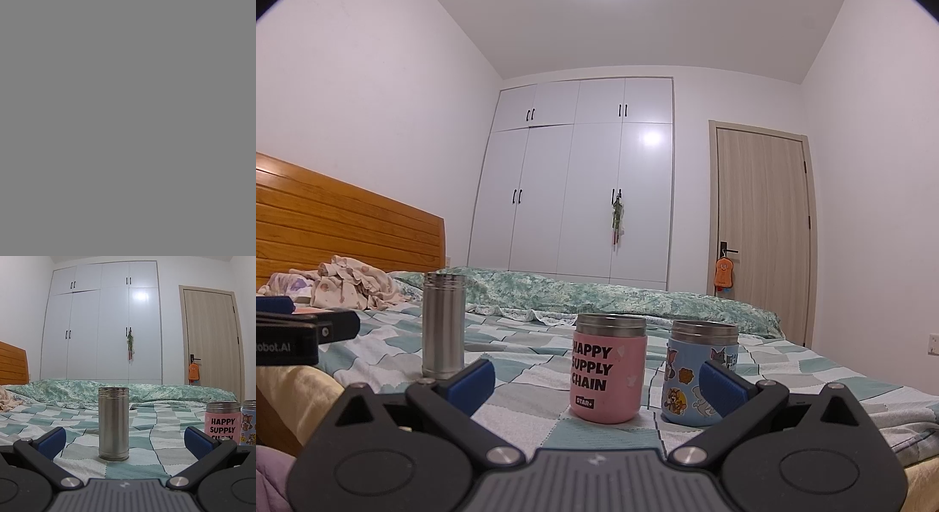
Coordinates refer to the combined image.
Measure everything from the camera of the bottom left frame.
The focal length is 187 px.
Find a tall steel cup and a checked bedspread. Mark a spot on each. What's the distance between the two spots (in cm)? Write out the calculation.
Tall steel cup: at (113, 423), depth: about 35.6 cm
Checked bedspread: at (146, 440), depth: about 49.2 cm
Offset across the image: about 11.3 cm
Depth offset = 49.2 - 35.6 = 13.6 cm
Distance = sqrt(offset across the image^2 + depth offset^2) = sqrt(11.3^2 + 13.6^2) = 17.7 cm
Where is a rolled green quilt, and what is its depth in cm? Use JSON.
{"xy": [151, 390], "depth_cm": 126.2}
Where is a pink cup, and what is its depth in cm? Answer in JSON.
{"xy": [222, 422], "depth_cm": 32.0}
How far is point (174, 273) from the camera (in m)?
2.461
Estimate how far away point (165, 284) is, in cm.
246.2
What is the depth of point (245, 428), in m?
0.355
